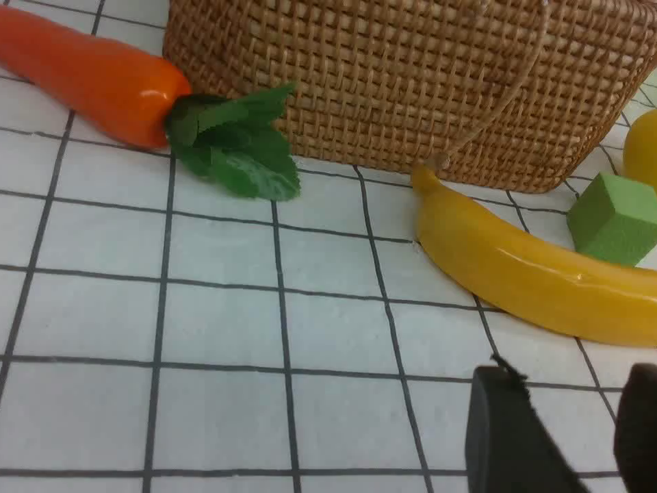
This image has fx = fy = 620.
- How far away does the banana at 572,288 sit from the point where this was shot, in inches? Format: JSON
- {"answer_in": 10.8}
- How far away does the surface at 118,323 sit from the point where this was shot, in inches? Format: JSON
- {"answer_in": 9.5}
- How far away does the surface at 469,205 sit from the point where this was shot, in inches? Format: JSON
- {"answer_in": 11.6}
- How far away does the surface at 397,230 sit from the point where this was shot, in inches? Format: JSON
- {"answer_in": 13.0}
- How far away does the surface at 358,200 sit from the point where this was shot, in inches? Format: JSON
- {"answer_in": 13.3}
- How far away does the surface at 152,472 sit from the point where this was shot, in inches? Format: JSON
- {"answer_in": 8.0}
